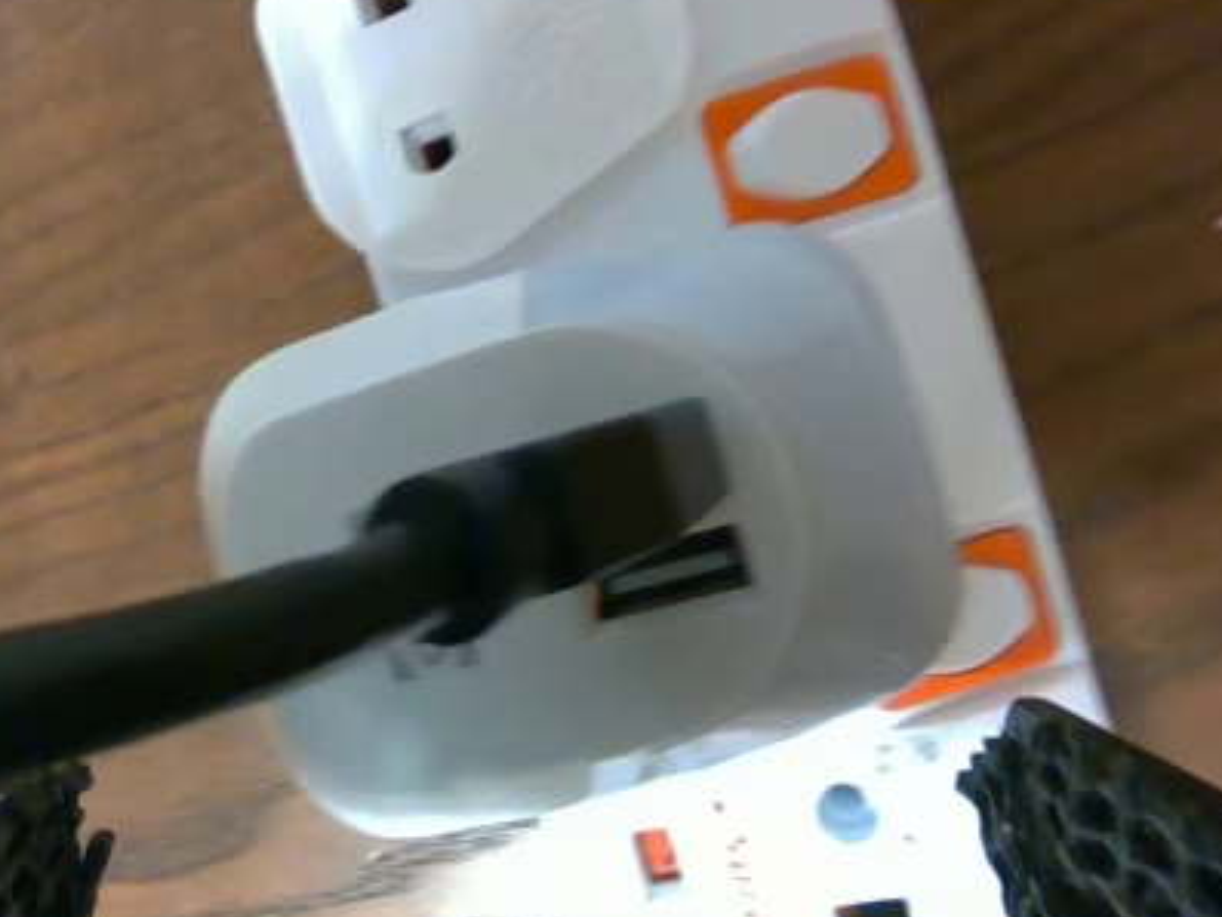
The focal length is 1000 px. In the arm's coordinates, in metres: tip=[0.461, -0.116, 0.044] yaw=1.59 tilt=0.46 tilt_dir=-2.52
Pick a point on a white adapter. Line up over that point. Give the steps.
White adapter: at (460, 736)
Spot straight below the gripper: (492, 820)
Offset right in the picture ≈ -0.001 m
Offset up in the picture ≈ 0.011 m
Picture right, in the arm's axes = (cos(yaw), sin(yaw)) = (cos(1.59), sin(1.59)) = (-0.019, 1.000)
Picture up, in the arm's axes = (-sin(yaw), cos(yaw)) = (-1.000, -0.019)
Move = offset right * picture right + offset up * picture up = -0.001 * (-0.019, 1.000) + 0.011 * (-1.000, -0.019) = (-0.011, -0.001) m
New position = tip + move = (0.461, -0.116) + (-0.011, -0.001) = (0.450, -0.117) m
Distance to move = sqrt((-0.011)^2 + (-0.001)^2) = 0.011 m
Lined up before moving (within 0.02 m)? 0.011 < 0.02, so yes
